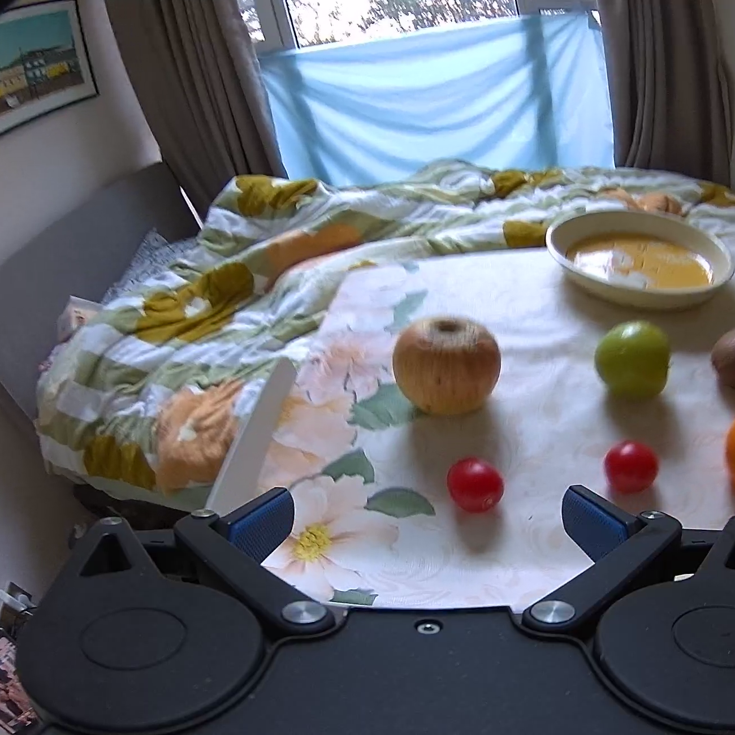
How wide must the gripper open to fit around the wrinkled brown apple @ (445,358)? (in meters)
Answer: 0.068 m.
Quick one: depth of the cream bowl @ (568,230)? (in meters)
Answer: 0.424 m.
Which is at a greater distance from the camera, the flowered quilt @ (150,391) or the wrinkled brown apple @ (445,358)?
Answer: The flowered quilt.
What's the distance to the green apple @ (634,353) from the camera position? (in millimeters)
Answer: 245 mm.
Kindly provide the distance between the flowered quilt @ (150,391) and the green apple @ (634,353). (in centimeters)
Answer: 83.7 cm.
